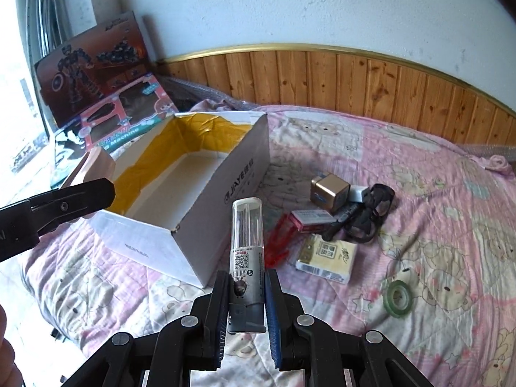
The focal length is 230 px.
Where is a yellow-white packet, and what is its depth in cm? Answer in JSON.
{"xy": [326, 256], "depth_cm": 28.4}
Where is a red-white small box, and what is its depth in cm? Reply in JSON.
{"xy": [311, 218], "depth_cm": 32.7}
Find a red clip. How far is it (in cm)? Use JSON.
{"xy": [280, 241], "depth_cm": 33.6}
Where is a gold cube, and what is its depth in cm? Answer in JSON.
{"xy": [330, 192], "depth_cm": 34.0}
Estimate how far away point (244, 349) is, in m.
0.238
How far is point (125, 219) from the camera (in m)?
0.242
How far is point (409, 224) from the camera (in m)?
0.319
